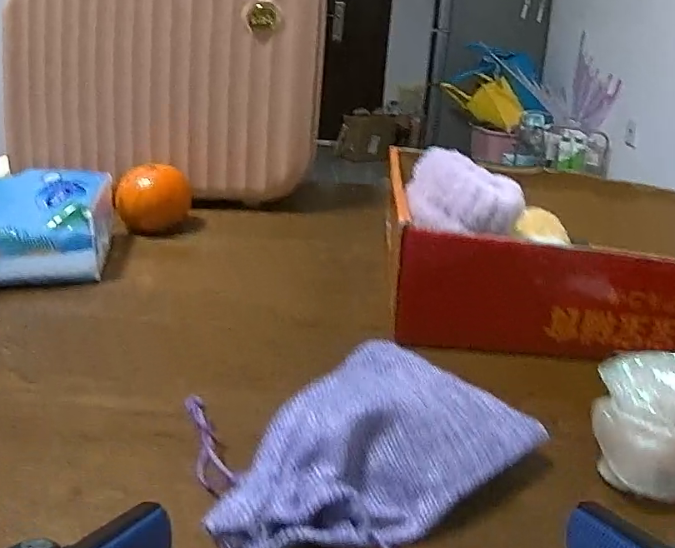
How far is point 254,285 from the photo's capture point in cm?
41.7

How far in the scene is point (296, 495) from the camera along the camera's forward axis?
194 millimetres

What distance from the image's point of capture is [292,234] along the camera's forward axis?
518 mm

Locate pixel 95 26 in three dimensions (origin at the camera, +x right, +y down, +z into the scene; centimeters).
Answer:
(-21.8, -22.8, 50.2)

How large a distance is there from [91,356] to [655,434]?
28.1cm

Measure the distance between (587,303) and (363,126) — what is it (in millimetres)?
4106

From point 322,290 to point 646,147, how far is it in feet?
5.524

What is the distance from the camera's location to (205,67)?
51.8 centimetres

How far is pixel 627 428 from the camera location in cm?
22.6

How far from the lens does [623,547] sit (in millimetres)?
102

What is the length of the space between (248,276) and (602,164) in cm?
192.3

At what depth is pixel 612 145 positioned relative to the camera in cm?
200.7

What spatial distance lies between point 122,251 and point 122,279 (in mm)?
54

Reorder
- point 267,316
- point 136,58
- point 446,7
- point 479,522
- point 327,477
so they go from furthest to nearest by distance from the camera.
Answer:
1. point 446,7
2. point 136,58
3. point 267,316
4. point 479,522
5. point 327,477

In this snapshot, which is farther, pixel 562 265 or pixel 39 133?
pixel 39 133

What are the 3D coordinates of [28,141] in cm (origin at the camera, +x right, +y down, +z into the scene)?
(-29.6, -13.4, 54.1)

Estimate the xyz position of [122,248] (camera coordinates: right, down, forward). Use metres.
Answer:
(-0.168, -0.023, 0.469)

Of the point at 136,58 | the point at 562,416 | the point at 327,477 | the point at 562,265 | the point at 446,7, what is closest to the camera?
the point at 327,477

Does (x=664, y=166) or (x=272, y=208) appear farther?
(x=664, y=166)

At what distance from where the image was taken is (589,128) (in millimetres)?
2220

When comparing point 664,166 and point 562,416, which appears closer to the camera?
point 562,416

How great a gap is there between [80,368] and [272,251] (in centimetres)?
20.0

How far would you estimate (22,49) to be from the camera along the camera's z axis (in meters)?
0.507
